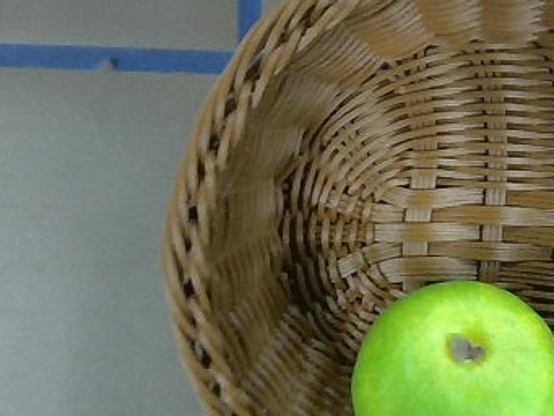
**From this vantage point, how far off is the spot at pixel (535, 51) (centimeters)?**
About 31.5 centimeters.

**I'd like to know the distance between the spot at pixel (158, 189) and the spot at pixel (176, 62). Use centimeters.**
I get 5.5 centimeters.

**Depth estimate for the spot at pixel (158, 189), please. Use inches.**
Looks like 13.3 inches.

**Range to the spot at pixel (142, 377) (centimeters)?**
It's roughly 34.9 centimeters from the lens.

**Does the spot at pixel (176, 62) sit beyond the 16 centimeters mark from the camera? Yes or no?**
yes

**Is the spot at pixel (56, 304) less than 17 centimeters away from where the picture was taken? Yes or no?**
no

